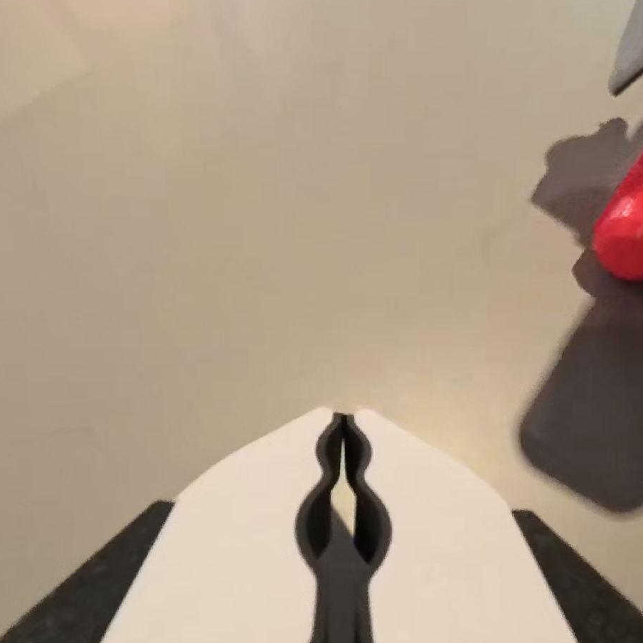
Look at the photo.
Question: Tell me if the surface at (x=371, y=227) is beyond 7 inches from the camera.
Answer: yes

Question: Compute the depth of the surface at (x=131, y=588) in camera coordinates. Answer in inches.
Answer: Somewhere near 2.9 inches.

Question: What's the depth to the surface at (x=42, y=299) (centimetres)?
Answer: I'd say 20.7 centimetres.

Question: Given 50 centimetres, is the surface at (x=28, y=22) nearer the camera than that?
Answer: yes

